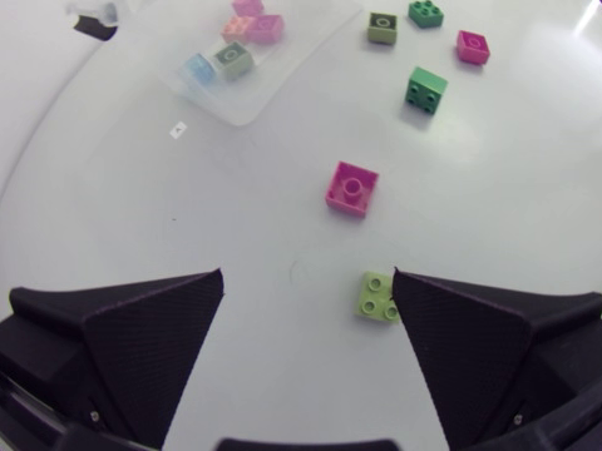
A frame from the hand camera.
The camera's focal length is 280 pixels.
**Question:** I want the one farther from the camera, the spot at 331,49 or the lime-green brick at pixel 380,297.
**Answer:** the spot at 331,49

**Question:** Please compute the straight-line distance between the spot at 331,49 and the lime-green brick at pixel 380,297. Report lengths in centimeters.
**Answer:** about 24.8 centimeters

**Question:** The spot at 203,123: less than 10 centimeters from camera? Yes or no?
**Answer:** no

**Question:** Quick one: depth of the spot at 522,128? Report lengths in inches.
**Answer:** about 8.1 inches

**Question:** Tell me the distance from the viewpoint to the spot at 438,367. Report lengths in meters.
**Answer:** about 0.071 meters

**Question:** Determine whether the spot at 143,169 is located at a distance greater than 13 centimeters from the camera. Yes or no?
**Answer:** yes

